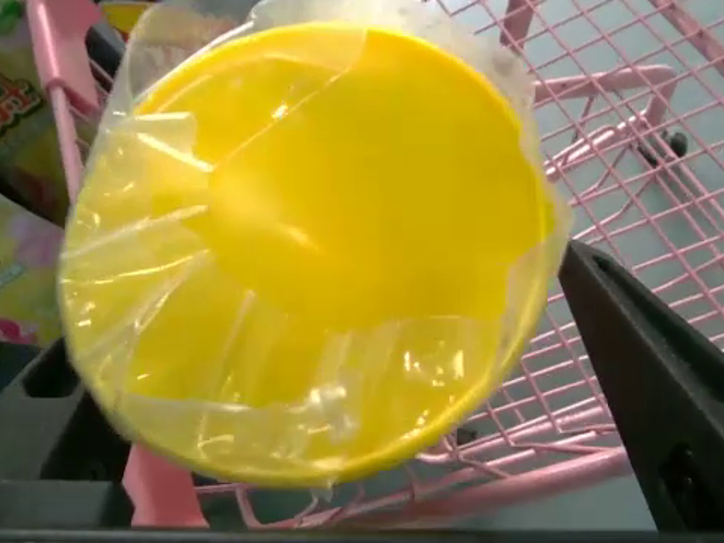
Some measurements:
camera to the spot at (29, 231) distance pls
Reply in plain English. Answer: The range from the camera to the spot at (29, 231) is 0.305 m.
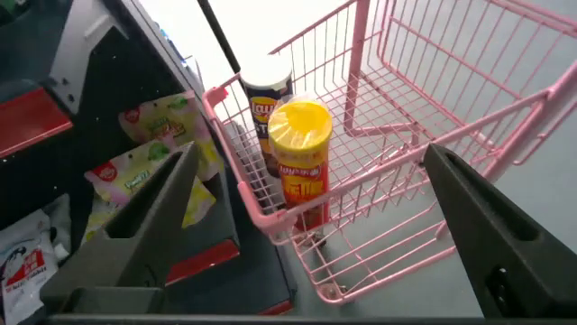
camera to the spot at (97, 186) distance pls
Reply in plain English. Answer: The range from the camera to the spot at (97, 186) is 0.538 m.
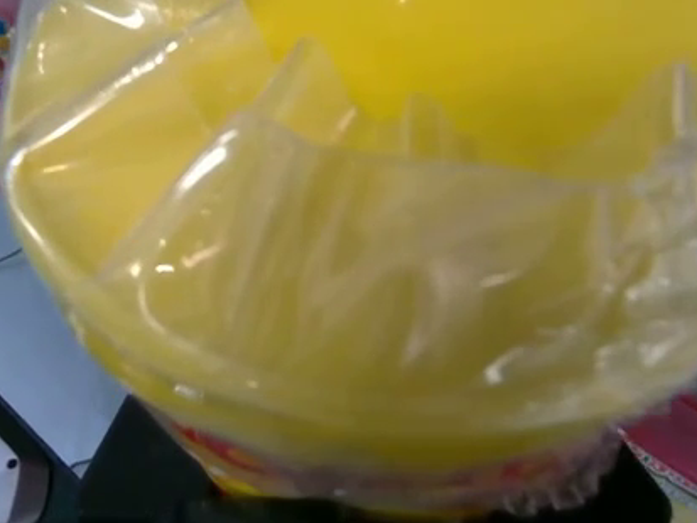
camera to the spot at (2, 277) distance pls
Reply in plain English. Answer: The range from the camera to the spot at (2, 277) is 1.339 m.
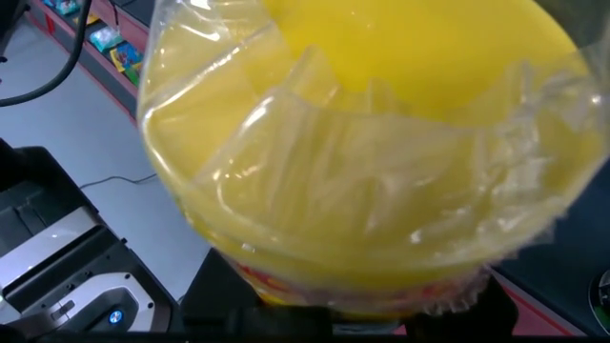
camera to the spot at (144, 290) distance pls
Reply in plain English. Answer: The range from the camera to the spot at (144, 290) is 0.426 m.
